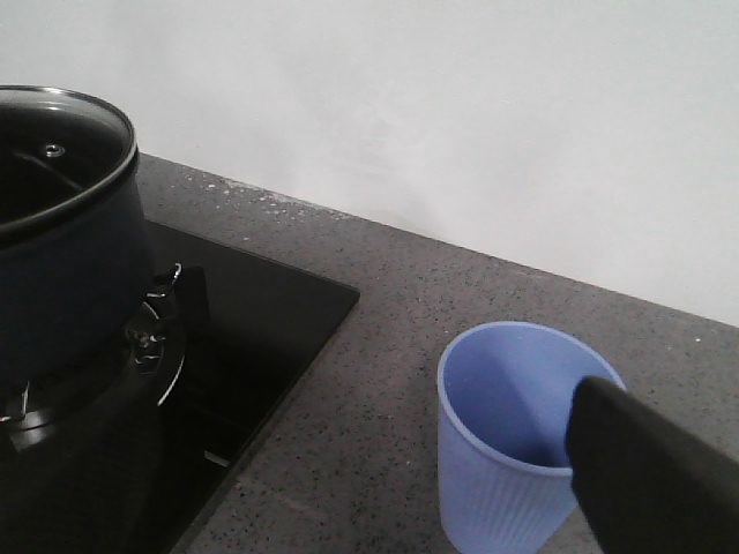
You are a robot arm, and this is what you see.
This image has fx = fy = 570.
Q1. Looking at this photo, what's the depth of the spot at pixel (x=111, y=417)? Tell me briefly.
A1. I'd estimate 9.3 cm.

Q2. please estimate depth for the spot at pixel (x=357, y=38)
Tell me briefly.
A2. Approximately 44.1 cm.

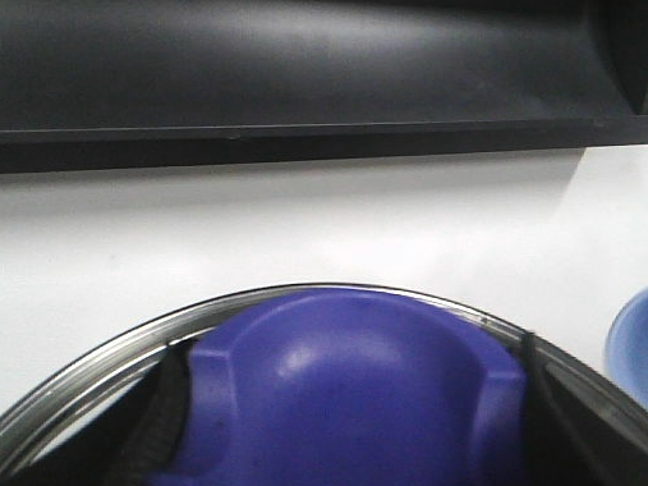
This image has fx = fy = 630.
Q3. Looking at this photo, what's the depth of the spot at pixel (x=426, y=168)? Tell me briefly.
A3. I'd estimate 46.8 cm.

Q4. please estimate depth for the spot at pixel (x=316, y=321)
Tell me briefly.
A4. Approximately 11.0 cm.

